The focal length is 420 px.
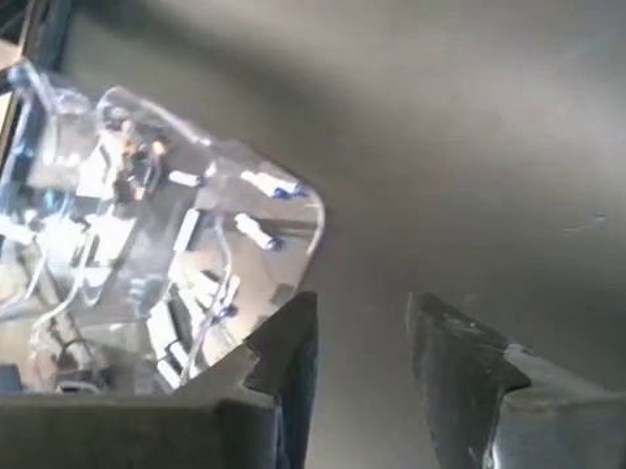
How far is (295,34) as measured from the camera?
33.2cm

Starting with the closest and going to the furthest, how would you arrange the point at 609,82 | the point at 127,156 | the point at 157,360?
1. the point at 609,82
2. the point at 157,360
3. the point at 127,156

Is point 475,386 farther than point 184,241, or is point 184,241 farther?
point 184,241

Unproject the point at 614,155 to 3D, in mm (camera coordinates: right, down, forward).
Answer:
(145, -38, 200)

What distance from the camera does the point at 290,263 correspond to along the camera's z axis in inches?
12.78

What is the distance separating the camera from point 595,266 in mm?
203

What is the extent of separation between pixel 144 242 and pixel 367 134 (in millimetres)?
286

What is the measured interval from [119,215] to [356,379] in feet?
1.153

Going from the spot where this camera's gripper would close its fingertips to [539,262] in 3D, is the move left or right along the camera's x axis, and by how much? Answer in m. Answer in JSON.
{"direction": "right", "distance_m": 0.106}

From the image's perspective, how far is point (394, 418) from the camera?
26.4 centimetres

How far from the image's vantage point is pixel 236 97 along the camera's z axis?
37.2 centimetres

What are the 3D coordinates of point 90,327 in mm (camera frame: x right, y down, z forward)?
(-275, 115, 521)

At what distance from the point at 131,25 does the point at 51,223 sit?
308mm

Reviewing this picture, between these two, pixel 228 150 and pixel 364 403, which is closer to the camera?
pixel 364 403

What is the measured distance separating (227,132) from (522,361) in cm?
34.8

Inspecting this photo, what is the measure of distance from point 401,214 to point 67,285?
0.499 m

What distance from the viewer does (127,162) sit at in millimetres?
489

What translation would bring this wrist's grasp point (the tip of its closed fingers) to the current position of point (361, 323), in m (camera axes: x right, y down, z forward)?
(0.021, 0.041, 0.173)

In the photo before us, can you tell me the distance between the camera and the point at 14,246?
69.0 centimetres

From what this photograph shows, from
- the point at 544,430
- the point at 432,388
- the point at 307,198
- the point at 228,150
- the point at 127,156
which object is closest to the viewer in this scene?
the point at 544,430

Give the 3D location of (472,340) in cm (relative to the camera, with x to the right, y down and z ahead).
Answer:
(2.9, 1.9, 7.5)

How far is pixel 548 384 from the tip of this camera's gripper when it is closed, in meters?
0.054

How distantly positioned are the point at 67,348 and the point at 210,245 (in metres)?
0.322

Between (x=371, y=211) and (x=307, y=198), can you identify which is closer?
(x=371, y=211)

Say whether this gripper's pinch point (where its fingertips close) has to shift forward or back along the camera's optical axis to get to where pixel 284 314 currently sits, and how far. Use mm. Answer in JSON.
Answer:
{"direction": "back", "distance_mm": 20}

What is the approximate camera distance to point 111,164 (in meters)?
0.511

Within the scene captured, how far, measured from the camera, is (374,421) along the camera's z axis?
27.2cm
